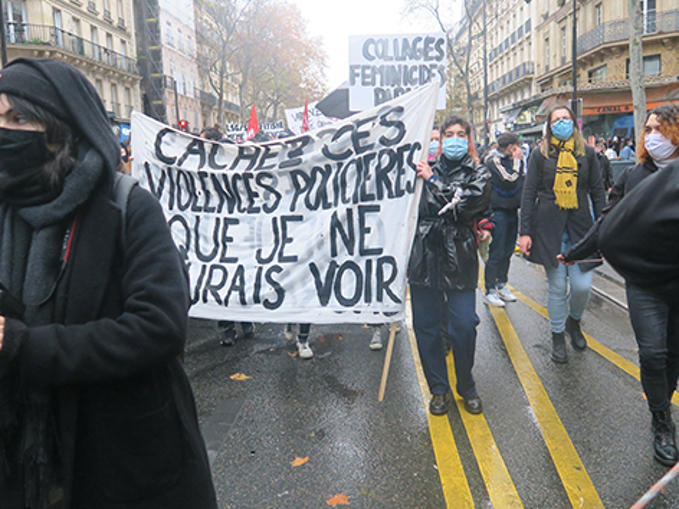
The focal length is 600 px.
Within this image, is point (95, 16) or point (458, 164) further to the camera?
point (95, 16)

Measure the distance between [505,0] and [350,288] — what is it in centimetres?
6716

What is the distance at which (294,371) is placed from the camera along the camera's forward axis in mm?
4975

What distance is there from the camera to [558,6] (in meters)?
44.4

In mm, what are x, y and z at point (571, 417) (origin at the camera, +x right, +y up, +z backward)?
(1477, -1039, -3867)

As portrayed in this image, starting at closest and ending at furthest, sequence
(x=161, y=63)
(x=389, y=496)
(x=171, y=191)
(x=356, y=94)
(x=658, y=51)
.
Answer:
(x=389, y=496)
(x=171, y=191)
(x=356, y=94)
(x=658, y=51)
(x=161, y=63)

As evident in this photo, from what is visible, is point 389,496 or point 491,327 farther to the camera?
point 491,327

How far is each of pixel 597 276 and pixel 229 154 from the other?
5.61m

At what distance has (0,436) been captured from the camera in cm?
155

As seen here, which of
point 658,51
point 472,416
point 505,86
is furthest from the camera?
point 505,86

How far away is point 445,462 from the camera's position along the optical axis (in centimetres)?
334

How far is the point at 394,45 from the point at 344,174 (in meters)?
5.12

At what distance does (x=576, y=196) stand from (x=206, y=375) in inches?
135

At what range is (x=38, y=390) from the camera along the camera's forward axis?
1.51m

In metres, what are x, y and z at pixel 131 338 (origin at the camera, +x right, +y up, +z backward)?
(-0.52, -0.21, -1.51)

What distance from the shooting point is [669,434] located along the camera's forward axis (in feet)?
10.8

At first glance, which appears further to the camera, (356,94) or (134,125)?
(356,94)

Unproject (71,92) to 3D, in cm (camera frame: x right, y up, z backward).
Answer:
(-71, 43, -159)

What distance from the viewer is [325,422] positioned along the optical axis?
12.9 feet

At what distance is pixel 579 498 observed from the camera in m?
2.93

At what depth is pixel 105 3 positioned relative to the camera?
4223 cm

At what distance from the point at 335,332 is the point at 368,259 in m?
1.92

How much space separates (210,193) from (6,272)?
11.5ft
